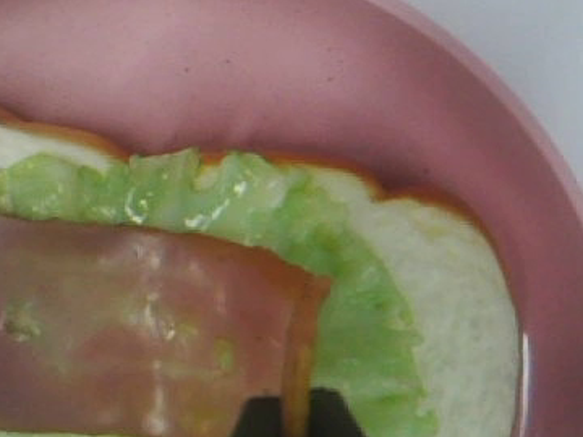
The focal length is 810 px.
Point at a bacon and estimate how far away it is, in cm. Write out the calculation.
Location: (21, 324)
Endpoints: (85, 433), (113, 226)
Span in the image = √((113 − 85)² + (433 − 226)²) = 209 px
Physical span ≈ 4.1 cm
Depth = focal length × physical span ÷ span in the image = 810 × 4.1 ÷ 209 = 15.9 cm
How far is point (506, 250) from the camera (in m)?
0.190
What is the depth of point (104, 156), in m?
0.164
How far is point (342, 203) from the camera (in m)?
0.172
